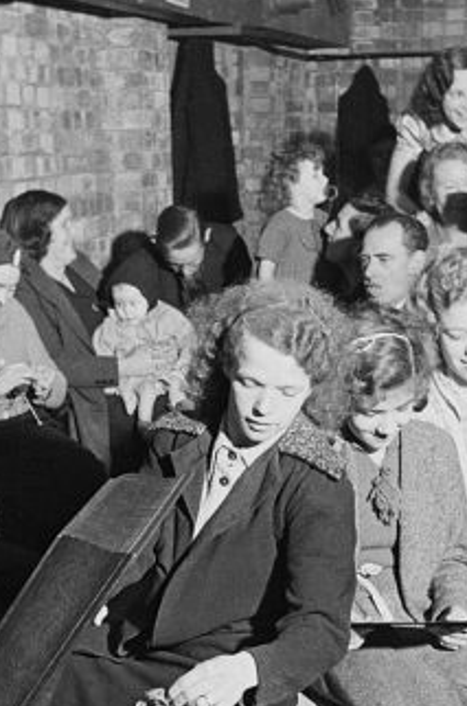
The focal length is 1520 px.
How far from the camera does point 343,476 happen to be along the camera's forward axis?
3364 millimetres

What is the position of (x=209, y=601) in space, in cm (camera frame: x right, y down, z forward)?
(-5, 55, 333)

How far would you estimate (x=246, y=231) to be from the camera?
434 inches

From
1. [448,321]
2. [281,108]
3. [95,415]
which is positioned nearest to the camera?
[448,321]

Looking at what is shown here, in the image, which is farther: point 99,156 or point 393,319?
point 99,156

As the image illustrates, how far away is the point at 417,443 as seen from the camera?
3.75m

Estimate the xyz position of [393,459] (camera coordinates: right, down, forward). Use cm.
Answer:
(40, 26, 373)

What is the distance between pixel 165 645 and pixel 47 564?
3.88 feet

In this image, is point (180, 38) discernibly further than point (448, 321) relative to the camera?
Yes

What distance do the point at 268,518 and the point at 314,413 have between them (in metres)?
0.30

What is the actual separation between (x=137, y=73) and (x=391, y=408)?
4897 millimetres

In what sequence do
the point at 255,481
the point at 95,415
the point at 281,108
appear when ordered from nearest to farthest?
the point at 255,481
the point at 95,415
the point at 281,108

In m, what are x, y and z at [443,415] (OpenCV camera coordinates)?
(0.57, 0.17, 4.10)

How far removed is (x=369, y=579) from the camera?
365 centimetres

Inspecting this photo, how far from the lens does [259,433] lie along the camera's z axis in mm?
3381

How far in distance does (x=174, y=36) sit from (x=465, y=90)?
3.17 m

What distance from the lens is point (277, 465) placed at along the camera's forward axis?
3361mm

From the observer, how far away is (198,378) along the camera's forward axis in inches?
141

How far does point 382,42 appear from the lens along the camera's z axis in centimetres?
1202

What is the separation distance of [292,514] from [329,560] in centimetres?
13

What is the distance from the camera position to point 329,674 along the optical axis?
346cm

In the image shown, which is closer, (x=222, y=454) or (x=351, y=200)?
(x=222, y=454)

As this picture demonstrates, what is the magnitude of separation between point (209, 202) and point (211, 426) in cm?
567
